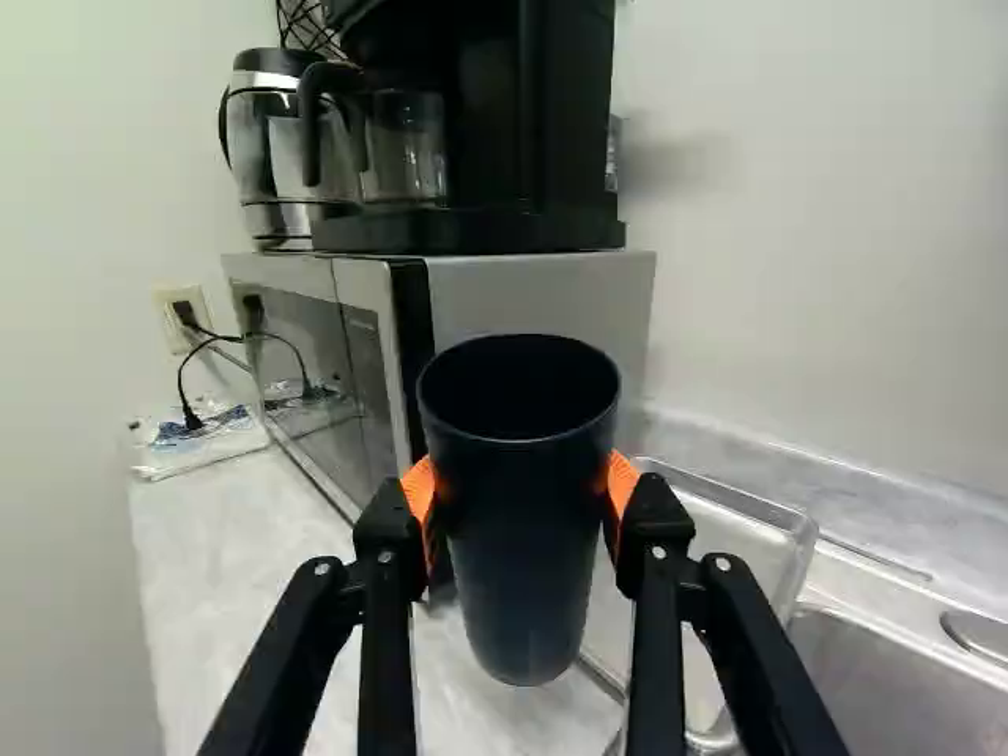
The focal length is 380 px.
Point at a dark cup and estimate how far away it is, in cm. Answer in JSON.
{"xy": [520, 575], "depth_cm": 14.1}
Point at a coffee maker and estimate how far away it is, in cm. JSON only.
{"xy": [474, 128], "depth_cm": 36.5}
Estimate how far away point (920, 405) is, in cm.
39.0
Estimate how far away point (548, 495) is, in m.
0.119
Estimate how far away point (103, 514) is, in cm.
64.4
